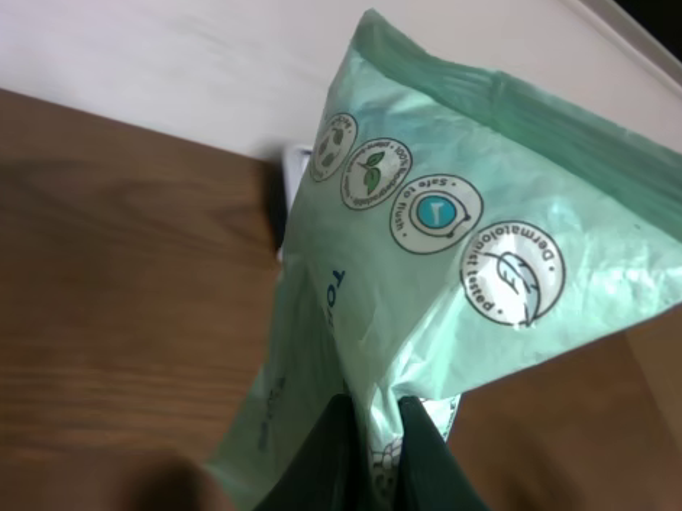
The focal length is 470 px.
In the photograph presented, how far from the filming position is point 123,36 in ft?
1.48

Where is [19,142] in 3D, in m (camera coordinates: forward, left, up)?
(0.457, 0.304, 0.107)

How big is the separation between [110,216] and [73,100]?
13.7cm

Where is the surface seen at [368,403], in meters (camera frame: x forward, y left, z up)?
(0.080, -0.005, -0.025)

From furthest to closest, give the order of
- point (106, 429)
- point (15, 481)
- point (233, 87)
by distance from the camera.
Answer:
point (233, 87) > point (106, 429) > point (15, 481)

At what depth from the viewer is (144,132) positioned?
54.2 centimetres

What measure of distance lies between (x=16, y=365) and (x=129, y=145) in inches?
10.10

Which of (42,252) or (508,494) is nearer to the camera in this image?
(42,252)

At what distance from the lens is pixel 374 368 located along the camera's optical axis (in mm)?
82

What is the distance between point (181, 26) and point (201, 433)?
1.229ft

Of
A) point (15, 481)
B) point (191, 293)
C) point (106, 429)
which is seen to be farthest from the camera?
point (191, 293)

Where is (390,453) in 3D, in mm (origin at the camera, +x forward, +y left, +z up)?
(72, -8, -30)

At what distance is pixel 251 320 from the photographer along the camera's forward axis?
499 mm

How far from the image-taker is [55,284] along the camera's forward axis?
41.2cm

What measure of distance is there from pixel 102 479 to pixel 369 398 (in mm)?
368

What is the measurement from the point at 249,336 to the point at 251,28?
1.005 ft

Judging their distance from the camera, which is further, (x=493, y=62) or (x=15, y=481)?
(x=493, y=62)

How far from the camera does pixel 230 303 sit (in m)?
0.50

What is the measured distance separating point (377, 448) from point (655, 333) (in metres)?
1.07

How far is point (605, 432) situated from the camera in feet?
2.49

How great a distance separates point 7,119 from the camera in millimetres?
463

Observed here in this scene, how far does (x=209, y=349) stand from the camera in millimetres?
458
